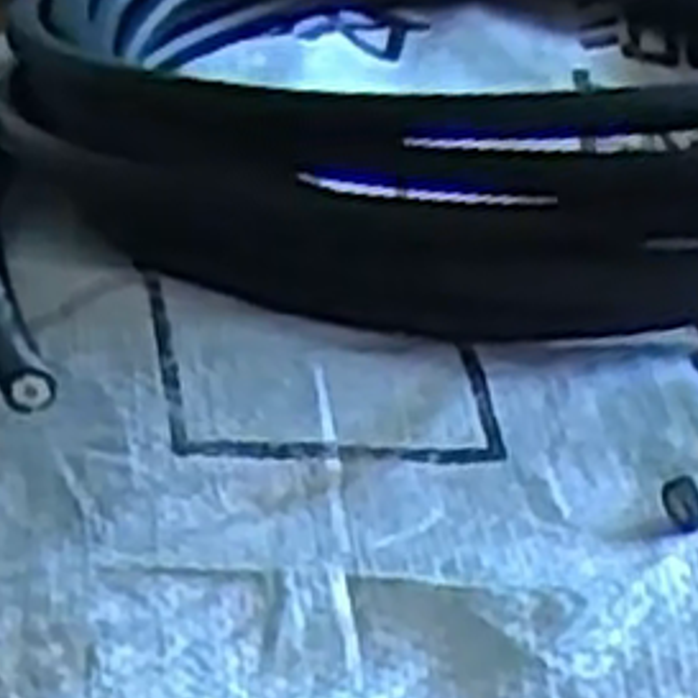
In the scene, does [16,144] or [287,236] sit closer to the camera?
[287,236]

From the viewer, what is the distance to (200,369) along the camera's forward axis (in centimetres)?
40.7

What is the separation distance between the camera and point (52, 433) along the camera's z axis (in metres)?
0.405

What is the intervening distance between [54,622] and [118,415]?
2.15 inches

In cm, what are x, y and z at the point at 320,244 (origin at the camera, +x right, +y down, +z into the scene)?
(-0.6, -2.4, 41.5)

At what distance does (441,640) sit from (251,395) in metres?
0.082

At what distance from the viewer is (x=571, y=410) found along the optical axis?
1.293 ft

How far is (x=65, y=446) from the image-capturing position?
0.404 meters

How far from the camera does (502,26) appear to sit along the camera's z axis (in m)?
0.570

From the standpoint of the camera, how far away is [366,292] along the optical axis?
1.351ft

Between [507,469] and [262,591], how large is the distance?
0.060 metres

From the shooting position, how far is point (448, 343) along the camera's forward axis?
407 millimetres

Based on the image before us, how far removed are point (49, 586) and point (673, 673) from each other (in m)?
0.130

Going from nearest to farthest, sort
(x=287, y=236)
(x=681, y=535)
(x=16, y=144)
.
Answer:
(x=681, y=535), (x=287, y=236), (x=16, y=144)

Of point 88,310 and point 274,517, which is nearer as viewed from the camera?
point 274,517

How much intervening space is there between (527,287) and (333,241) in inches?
1.90

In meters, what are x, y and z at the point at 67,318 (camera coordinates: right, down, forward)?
(-0.063, -0.007, 0.420)

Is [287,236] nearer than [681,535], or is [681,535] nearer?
[681,535]

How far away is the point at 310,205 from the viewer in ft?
1.368

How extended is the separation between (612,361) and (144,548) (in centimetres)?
11.1

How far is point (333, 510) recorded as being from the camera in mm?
383

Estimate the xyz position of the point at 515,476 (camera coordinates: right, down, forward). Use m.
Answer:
(0.035, 0.027, 0.385)

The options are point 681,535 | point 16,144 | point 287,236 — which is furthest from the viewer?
point 16,144
